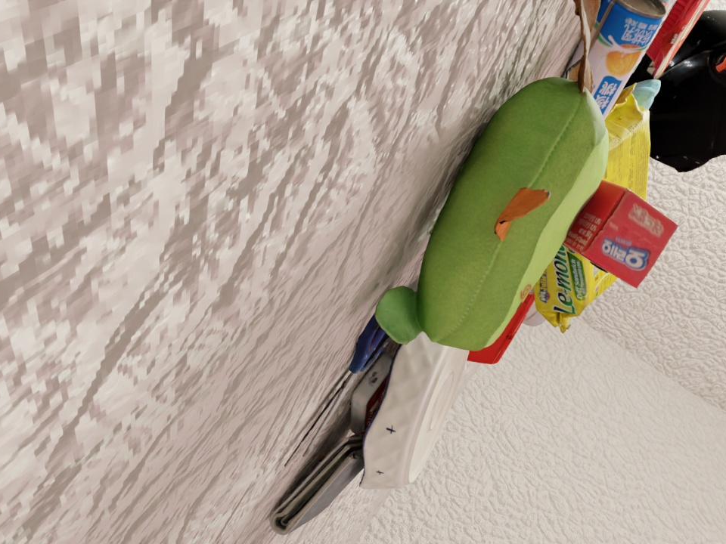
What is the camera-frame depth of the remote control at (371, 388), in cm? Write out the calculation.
Opposite edges: (391, 349), (352, 432)
Actual size across the line of sight: about 9.0 cm
Size in pixels = sqrt((391 - 352)^2 + (432 - 349)^2) = 92 px
Focal length: about 690 px
Distance = focal length * actual size / size in pixels = 690 * 9.0 / 92 = 67.5 cm
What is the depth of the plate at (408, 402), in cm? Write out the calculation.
Opposite edges: (425, 334), (363, 488)
Actual size across the line of sight: about 16.5 cm
Size in pixels = sqrt((425 - 363)^2 + (488 - 334)^2) = 166 px
Distance = focal length * actual size / size in pixels = 690 * 16.5 / 166 = 68.6 cm
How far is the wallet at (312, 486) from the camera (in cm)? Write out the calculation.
Opposite edges: (362, 436), (274, 530)
Actual size across the line of sight: about 12.5 cm
Size in pixels = sqrt((362 - 274)^2 + (530 - 436)^2) = 129 px
Distance = focal length * actual size / size in pixels = 690 * 12.5 / 129 = 66.9 cm
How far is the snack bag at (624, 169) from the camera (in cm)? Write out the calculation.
Opposite edges: (659, 82), (556, 328)
Actual size across the line of sight: about 29.3 cm
Size in pixels = sqrt((659 - 556)^2 + (328 - 82)^2) = 267 px
Distance = focal length * actual size / size in pixels = 690 * 29.3 / 267 = 75.7 cm
